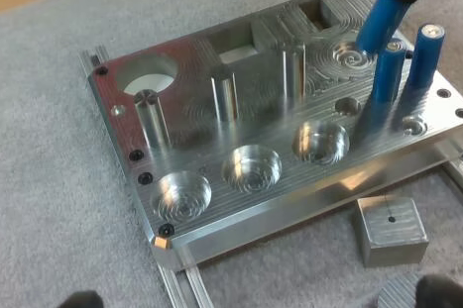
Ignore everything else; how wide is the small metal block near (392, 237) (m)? 0.045 meters
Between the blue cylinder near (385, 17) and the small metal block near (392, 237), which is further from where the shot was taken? The small metal block
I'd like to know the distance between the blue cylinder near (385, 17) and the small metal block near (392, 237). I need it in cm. 15.9 centimeters
